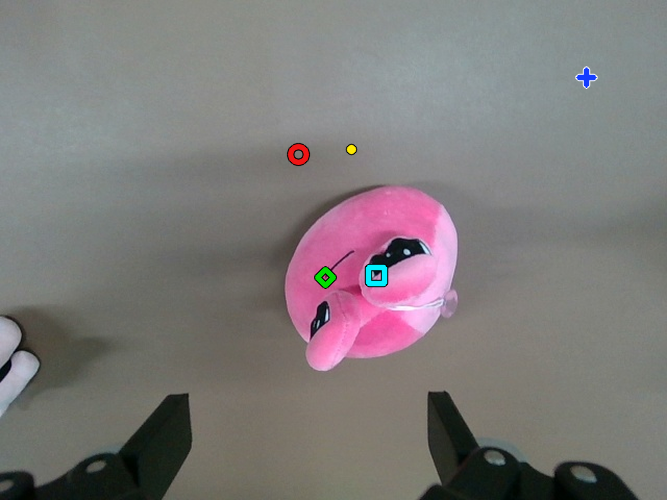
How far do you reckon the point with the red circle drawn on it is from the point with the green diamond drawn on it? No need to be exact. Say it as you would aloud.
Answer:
fifteen centimetres
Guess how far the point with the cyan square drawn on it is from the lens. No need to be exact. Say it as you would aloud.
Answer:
twenty-nine centimetres
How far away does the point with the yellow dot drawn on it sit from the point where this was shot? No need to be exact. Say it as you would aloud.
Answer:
forty-four centimetres
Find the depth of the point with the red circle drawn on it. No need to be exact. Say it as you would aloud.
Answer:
forty-four centimetres
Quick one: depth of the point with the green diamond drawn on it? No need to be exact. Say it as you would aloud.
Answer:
thirty-seven centimetres
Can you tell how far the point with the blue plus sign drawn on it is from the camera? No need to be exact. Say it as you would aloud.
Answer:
forty centimetres
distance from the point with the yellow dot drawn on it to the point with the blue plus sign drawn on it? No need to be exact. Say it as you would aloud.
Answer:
twenty-five centimetres
